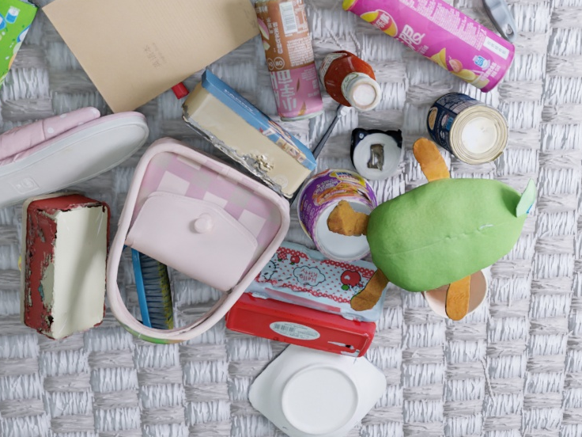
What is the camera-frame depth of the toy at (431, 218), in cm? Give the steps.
Edges: (328, 221), (525, 221)
True size parallel to the image plane ≈ 23.3 cm
Size in pixels = 525 - 328 = 197 px
Focal length ≈ 730 px
Distance from the camera = focal length * true size / size in pixels = 730 * 23.3 / 197 = 86.3 cm
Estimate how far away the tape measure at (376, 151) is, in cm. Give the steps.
Edges: (350, 154), (403, 154)
True size parallel to the image plane ≈ 6.9 cm
Size in pixels = 403 - 350 = 53 px
Distance from the camera = focal length * true size / size in pixels = 730 * 6.9 / 53 = 95.0 cm
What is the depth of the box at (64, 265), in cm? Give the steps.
Edges: (70, 191), (59, 339)
True size parallel to the image plane ≈ 18.1 cm
Size in pixels = sqrt((70 - 59)^2 + (339 - 191)^2) = 148 px
Distance from the camera = focal length * true size / size in pixels = 730 * 18.1 / 148 = 89.3 cm
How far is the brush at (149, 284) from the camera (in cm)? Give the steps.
Edges: (147, 255), (160, 329)
True size parallel to the image plane ≈ 9.6 cm
Size in pixels = sqrt((160 - 147)^2 + (329 - 255)^2) = 75 px
Distance from the camera = focal length * true size / size in pixels = 730 * 9.6 / 75 = 93.4 cm
